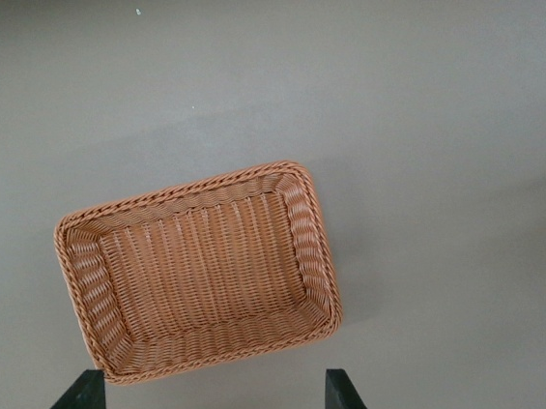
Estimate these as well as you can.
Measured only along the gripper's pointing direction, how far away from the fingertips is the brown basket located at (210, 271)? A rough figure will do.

The brown basket located at (210, 271): 383 millimeters.

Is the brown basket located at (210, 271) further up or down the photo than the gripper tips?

In the photo, the brown basket located at (210, 271) appears further up.

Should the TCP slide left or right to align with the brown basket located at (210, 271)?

That's left.

